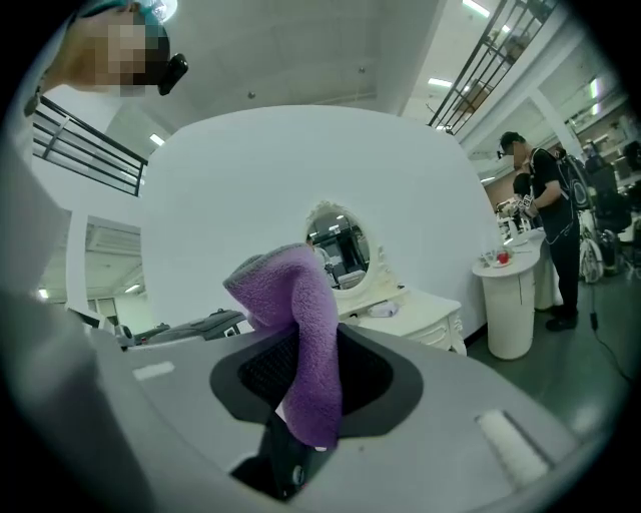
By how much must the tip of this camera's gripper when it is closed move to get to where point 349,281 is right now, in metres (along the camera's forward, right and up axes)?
(0.994, 0.217, -0.165)

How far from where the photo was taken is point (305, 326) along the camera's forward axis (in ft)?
0.314

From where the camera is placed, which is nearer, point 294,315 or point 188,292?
point 294,315

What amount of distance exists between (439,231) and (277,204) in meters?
1.325

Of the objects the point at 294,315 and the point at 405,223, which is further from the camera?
the point at 405,223

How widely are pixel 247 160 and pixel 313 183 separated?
70.4cm

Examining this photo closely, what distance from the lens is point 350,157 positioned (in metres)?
1.150

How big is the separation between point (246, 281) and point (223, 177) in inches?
62.11

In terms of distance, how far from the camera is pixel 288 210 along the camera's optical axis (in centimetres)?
112.4

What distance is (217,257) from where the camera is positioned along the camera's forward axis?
114.1cm

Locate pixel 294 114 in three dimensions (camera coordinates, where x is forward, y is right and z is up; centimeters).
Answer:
(124.8, -26.8, 142.3)

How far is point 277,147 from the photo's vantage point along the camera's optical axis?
47.31 inches

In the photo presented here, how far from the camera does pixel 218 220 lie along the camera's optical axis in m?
1.168

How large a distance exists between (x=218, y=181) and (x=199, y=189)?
246mm

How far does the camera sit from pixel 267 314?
0.107 metres

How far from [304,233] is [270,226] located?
0.274 metres

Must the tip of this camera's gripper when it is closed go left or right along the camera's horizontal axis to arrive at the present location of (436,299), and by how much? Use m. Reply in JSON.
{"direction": "right", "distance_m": 0.725}

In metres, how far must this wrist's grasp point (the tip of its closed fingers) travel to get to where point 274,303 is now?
0.031

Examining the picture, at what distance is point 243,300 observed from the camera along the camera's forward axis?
10.6 centimetres

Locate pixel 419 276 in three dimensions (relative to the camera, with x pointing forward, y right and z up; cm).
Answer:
(102.4, 74.5, -18.5)

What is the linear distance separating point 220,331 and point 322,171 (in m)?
1.261

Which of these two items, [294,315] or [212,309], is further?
[212,309]

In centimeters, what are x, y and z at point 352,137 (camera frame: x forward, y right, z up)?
(117.8, 28.5, 103.8)

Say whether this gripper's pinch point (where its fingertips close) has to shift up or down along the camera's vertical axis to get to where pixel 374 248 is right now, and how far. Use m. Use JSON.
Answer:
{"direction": "up", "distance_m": 0.072}

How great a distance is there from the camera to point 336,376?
0.091 metres
